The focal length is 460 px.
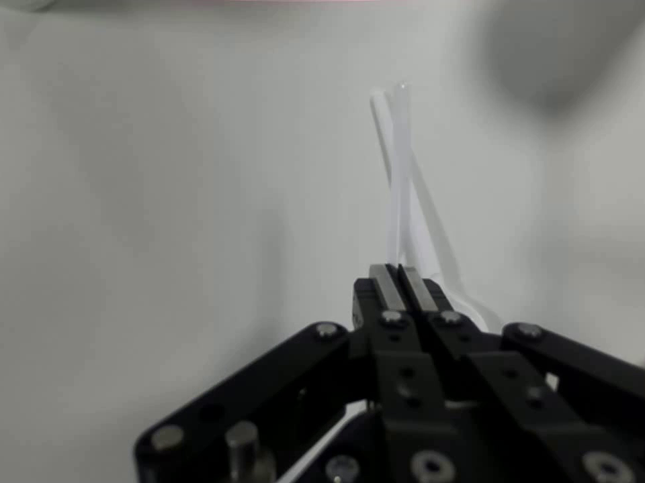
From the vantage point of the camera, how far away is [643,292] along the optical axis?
251 millimetres

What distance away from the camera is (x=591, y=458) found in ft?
0.239

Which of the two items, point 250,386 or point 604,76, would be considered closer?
point 250,386

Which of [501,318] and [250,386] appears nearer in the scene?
[250,386]

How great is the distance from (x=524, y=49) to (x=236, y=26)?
0.138m

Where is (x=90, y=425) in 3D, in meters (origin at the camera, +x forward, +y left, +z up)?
(0.250, 0.129, -0.102)

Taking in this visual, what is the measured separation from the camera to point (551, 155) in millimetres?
235

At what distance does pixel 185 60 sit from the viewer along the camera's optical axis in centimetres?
21.7

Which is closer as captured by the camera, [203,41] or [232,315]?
[203,41]

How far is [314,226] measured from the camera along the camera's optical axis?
0.235 metres

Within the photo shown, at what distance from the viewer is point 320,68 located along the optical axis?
0.725ft

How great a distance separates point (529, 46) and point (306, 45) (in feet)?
0.350

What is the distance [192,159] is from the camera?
0.740ft

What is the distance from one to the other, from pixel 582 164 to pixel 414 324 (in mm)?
156

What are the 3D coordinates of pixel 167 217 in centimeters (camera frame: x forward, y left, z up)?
(23.0, 7.9, 1.2)

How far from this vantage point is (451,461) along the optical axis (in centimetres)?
7.3

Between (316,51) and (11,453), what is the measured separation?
272mm
